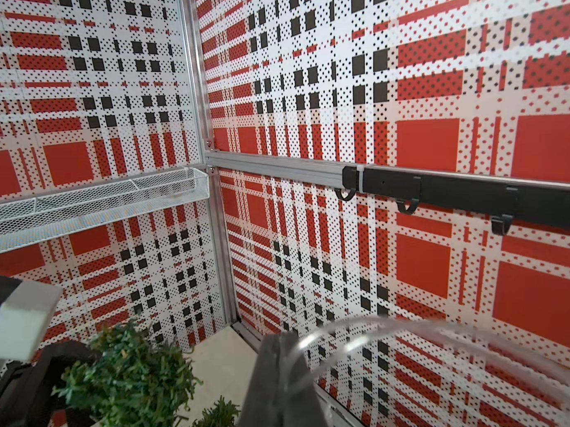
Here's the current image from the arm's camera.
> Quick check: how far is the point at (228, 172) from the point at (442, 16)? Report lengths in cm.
51.0
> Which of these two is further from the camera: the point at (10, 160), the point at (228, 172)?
point at (228, 172)
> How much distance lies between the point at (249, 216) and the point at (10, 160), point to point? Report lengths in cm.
45.8
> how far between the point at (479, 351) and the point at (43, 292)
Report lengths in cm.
44.9
